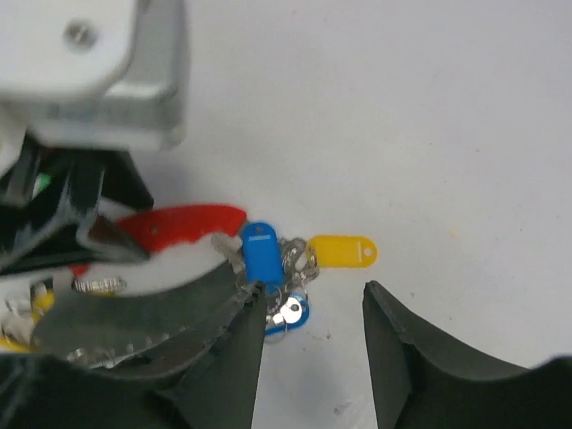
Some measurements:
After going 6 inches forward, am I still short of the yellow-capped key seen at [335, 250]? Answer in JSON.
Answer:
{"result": false}
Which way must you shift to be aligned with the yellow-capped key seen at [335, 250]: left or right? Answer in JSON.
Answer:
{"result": "right"}
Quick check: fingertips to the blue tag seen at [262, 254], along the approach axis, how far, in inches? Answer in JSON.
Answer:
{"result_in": 2.7}
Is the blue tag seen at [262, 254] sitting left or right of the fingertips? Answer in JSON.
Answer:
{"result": "left"}
